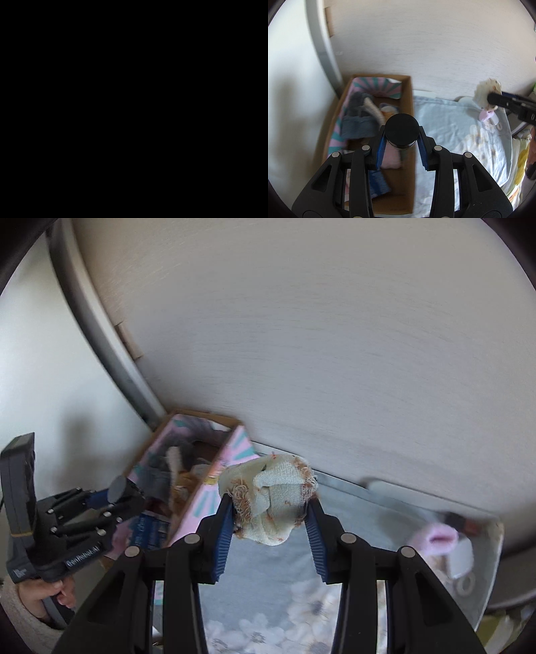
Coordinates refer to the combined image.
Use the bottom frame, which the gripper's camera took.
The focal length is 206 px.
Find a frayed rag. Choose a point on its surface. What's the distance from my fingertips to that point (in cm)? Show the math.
Where the fingertips would meet: at (268, 499), depth ≈ 12.9 cm
Frayed rag: at (268, 496), depth ≈ 10.7 cm
Ahead = object depth − fingertip depth = 10.7 − 12.9 = -2.2 cm
Right of the fingertips ≈ 0.0 cm
Down from the fingertips ≈ -0.8 cm
Total distance = √(ahead² + right² + down²) = √((-2.2)² + 0.0² + (-0.8)²) = 2.3 cm
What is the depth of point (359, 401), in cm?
18.0
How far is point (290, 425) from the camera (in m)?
0.263
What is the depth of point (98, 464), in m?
0.283
